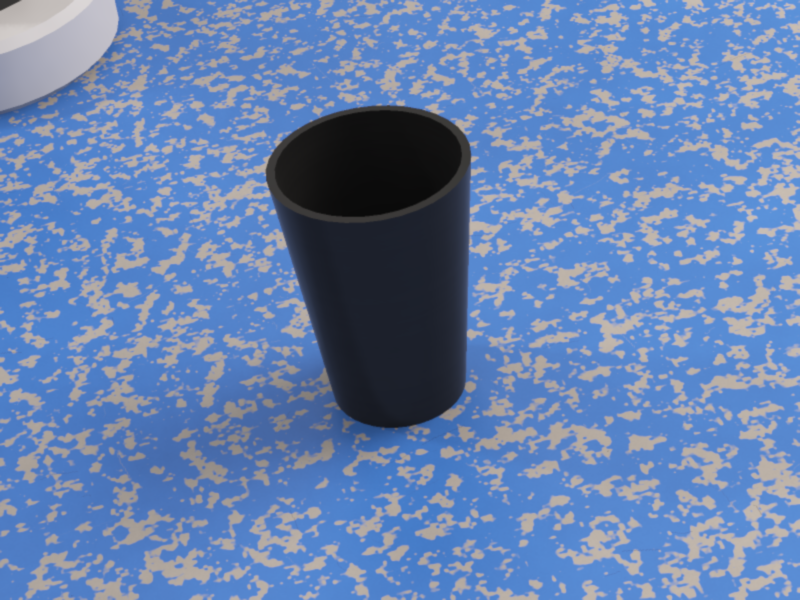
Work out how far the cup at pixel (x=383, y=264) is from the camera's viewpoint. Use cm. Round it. 66 centimetres
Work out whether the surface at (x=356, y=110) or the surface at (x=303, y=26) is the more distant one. the surface at (x=303, y=26)
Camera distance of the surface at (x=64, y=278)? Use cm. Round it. 81 centimetres
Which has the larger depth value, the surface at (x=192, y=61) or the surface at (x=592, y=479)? the surface at (x=192, y=61)
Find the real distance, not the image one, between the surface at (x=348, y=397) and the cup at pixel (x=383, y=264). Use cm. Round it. 7 centimetres
